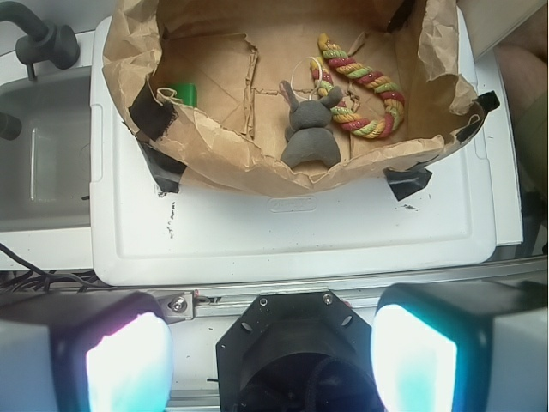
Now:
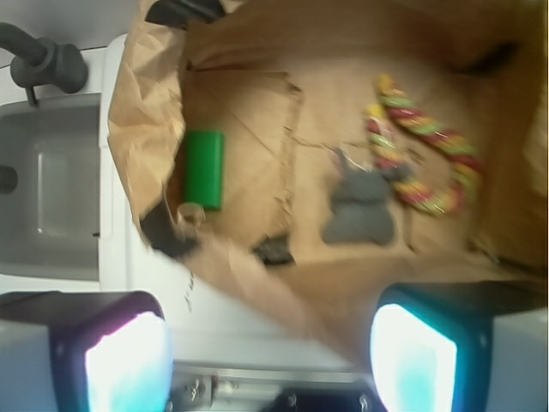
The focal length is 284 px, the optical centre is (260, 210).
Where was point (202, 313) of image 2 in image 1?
[183, 239]
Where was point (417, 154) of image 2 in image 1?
[354, 94]
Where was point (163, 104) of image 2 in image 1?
[146, 37]
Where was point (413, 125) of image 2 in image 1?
[347, 70]
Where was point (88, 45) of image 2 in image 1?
[81, 28]
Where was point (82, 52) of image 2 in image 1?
[76, 35]
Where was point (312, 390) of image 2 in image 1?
[282, 299]
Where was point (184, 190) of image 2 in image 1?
hidden
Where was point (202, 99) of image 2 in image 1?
[177, 61]
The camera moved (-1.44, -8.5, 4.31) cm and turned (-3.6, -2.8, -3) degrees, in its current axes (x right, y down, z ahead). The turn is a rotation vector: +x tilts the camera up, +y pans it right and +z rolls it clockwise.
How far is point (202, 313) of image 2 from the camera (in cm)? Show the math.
In image 1: (183, 239)
Lens distortion: small
With the camera's turn undone = (183, 239) rotated by (3.6, 2.8, 3) degrees = (197, 217)
Disparity in y = 217 - 313 = -96 px
Pixels from centre = 217 - 210 = 7 px
Depth = (focal length * move down - pixels from centre * move ahead) / disparity = (284 * (-8.5) - 7 * 4.31) / (-96) = (-2414 - 30.17) / (-96) = -2444.17 / (-96) = 25.5 cm
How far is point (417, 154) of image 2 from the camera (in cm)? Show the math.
In image 1: (354, 94)
Lens distortion: small
With the camera's turn undone = (354, 94) rotated by (3.6, 2.8, 3) degrees = (379, 76)
Disparity in y = 76 - 154 = -78 px
Pixels from centre = 76 - 210 = -134 px
Depth = (focal length * move down - pixels from centre * move ahead) / disparity = (284 * (-8.5) - (-134) * 4.31) / (-78) = (-2414 - (-577.54)) / (-78) = -1836.46 / (-78) = 23.5 cm
